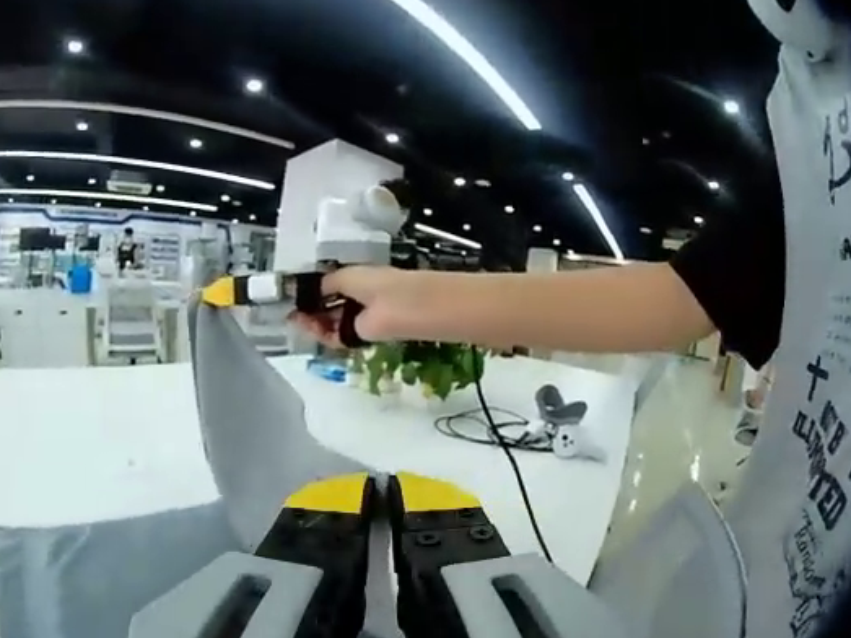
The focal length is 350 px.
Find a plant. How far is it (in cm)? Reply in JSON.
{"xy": [443, 368], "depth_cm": 82.8}
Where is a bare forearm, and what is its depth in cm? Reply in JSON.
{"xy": [630, 308], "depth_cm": 20.7}
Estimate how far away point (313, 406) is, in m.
0.846
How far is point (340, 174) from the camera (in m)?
3.503
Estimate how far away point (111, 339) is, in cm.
192.8
